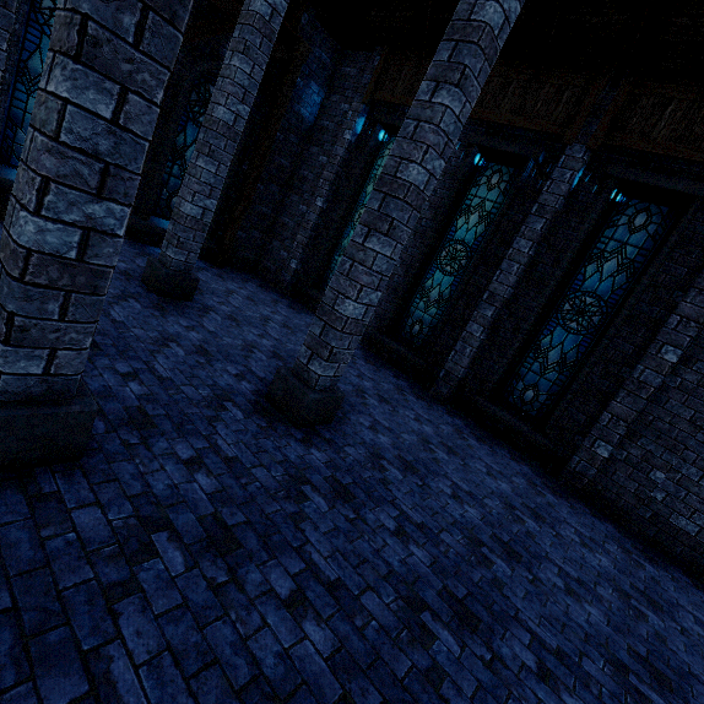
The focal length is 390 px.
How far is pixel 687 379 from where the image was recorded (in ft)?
21.4

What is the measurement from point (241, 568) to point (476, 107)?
9.90 m

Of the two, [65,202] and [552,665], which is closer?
[65,202]

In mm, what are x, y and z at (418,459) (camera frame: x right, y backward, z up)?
(961, -5706, -1544)

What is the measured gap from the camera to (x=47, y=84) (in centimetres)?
206

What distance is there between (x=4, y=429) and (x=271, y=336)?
5447 mm

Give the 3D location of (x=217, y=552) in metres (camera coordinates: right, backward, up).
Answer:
(-0.96, -2.81, -1.43)

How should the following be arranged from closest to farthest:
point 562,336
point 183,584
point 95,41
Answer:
point 95,41
point 183,584
point 562,336

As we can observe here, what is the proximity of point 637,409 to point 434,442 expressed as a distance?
11.7 ft

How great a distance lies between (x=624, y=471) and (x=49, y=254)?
844 centimetres

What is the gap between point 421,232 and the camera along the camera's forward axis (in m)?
9.69

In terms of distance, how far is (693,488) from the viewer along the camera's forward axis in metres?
6.41

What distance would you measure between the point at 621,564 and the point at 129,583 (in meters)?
6.19

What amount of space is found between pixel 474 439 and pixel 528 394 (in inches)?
67.8

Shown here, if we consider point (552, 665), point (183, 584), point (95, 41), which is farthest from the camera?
point (552, 665)

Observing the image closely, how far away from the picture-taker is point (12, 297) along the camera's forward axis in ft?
7.37

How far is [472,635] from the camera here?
125 inches

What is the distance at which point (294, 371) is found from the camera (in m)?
5.06

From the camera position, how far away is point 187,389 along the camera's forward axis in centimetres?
460

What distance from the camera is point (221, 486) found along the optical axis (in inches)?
135

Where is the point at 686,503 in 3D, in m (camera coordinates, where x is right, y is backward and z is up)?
(5.39, -6.46, -2.44)

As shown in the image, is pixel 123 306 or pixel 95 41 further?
pixel 123 306

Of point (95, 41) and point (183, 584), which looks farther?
point (183, 584)
